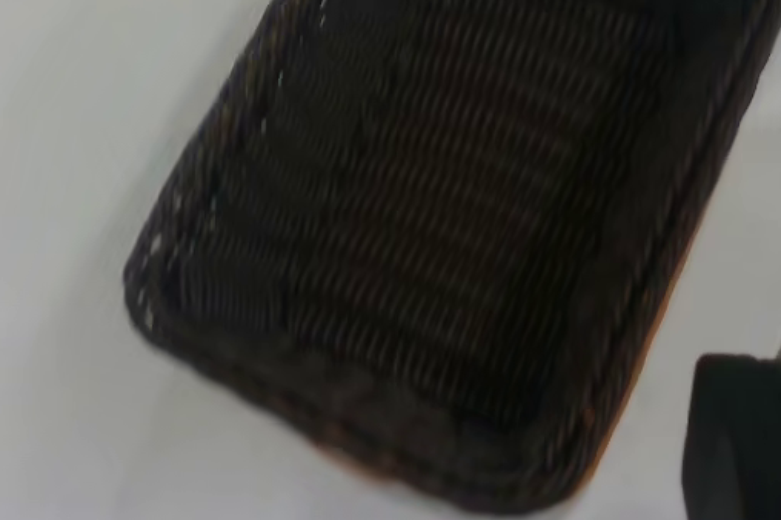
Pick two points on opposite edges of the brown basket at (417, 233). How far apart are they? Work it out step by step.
True span ≈ 23.0 cm
Edge pixels: (254, 36), (692, 232)
Span in pixels = √((692 - 254)² + (232 - 36)²) = 480 px
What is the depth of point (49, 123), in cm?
56.5
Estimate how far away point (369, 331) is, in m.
0.501
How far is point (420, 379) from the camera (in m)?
0.492
